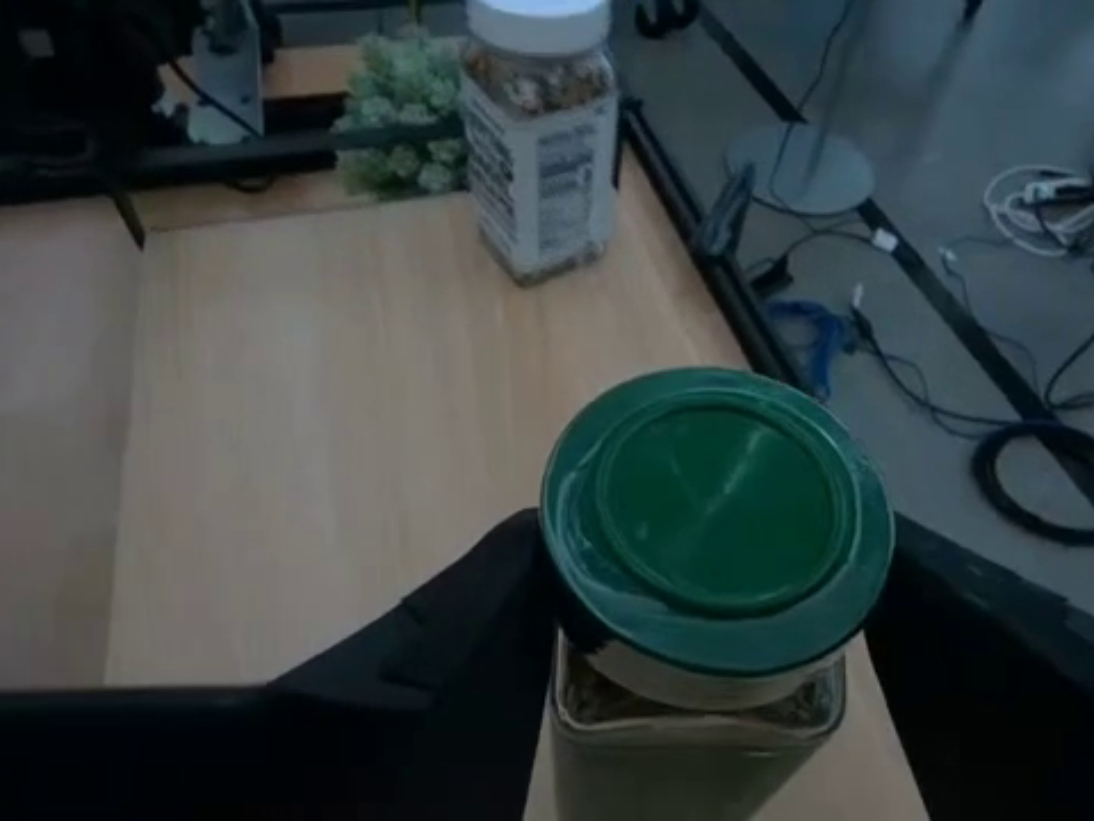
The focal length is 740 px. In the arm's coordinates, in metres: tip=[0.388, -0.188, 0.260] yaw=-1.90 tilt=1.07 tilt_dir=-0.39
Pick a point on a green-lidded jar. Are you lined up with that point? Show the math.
Green-lidded jar: pixel (712, 548)
Spot straight below the gripper: (708, 538)
Offset right in the image ≈ -0.003 m
Offset up in the image ≈ -0.012 m
Image right, in the arm's axes = (cos(yaw), sin(yaw)) = (cos(-1.90), sin(-1.90)) = (-0.323, -0.946)
Image up, in the arm's axes = (-sin(yaw), cos(yaw)) = (0.946, -0.323)
Move = offset right × image right + offset up × image up = -0.003 × (-0.323, -0.946) + (-0.012) × (0.946, -0.323) = (-0.010, 0.007) m
New position = tip + move = (0.388, -0.188) + (-0.010, 0.007) = (0.378, -0.181) m
Distance to move = √((-0.010)² + 0.007²) = 0.012 m
Lined up (within 0.02 m)? 0.012 < 0.02, so yes
